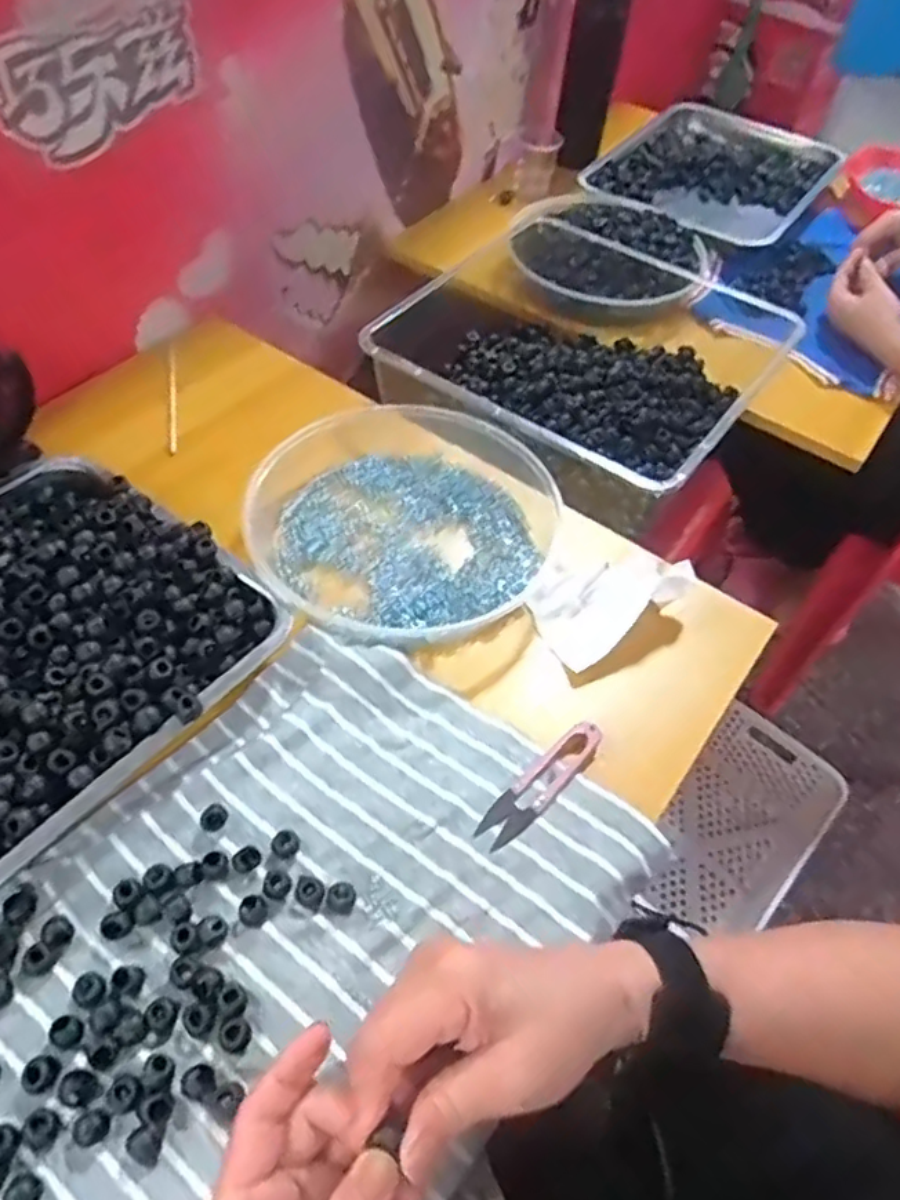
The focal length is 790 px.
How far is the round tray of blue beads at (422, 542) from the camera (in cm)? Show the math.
Edge pixels: (243, 522), (560, 522)
Actual span ≈ 24.1 cm
Span in pixels = 560 − 243 = 317 px
Distance = focal length × actual span ÷ span in pixels = 790 × 24.1 ÷ 317 = 60.1 cm
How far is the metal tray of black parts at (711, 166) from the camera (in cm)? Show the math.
Edge pixels: (578, 180), (843, 161)
Actual span ≈ 36.4 cm
Span in pixels = √((843 − 578)² + (180 − 161)²) = 266 px
Distance = focal length × actual span ÷ span in pixels = 790 × 36.4 ÷ 266 = 108.1 cm
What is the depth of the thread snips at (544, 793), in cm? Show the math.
Edge pixels: (476, 837), (593, 725)
Actual span ≈ 9.9 cm
Span in pixels = √((593 − 476)² + (837 − 725)²) = 162 px
Distance = focal length × actual span ÷ span in pixels = 790 × 9.9 ÷ 162 = 48.3 cm
